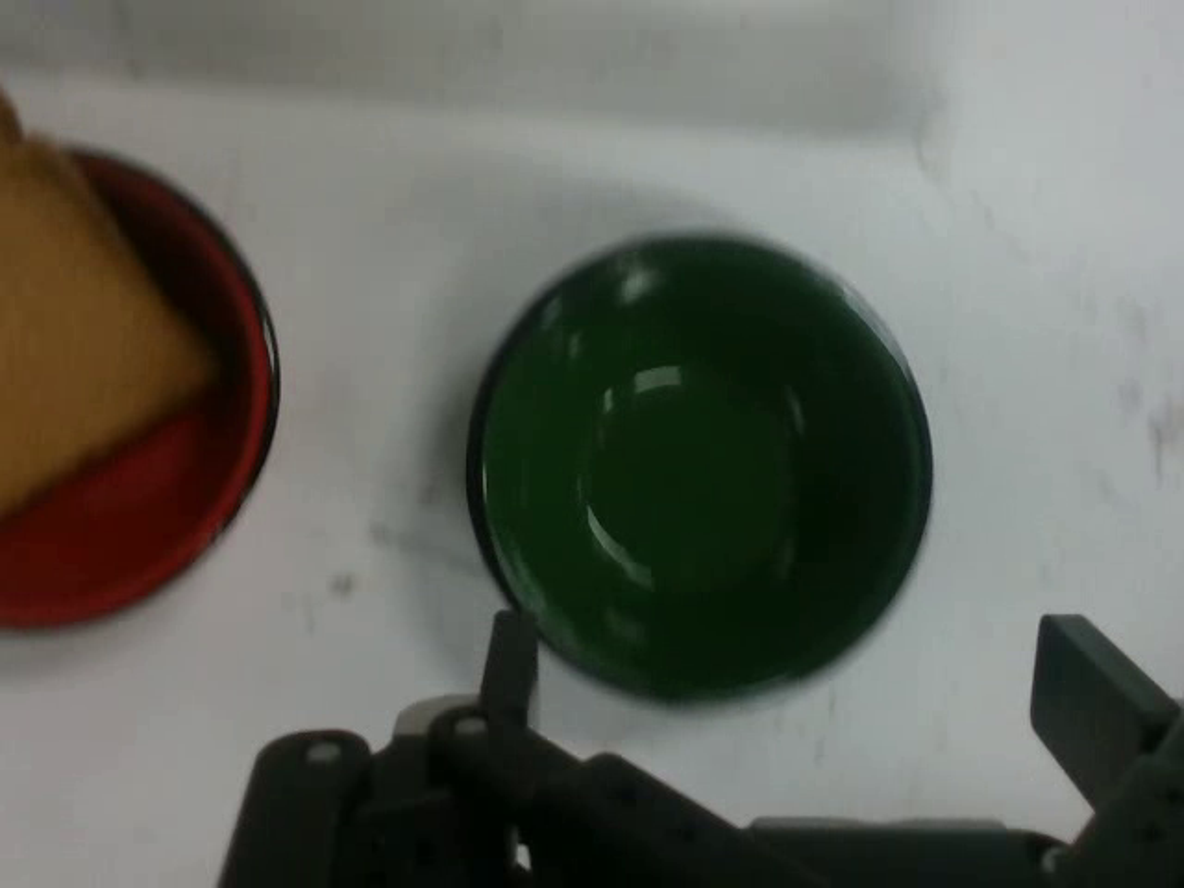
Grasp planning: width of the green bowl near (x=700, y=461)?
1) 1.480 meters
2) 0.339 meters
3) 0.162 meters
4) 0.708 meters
3)
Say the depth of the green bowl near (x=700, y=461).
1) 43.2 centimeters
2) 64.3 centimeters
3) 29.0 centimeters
1)
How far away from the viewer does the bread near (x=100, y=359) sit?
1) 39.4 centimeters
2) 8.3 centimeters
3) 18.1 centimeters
1)
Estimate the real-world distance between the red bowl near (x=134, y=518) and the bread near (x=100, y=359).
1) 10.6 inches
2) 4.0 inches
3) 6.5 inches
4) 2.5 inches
4)
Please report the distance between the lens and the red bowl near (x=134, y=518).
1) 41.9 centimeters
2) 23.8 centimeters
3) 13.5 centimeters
1)
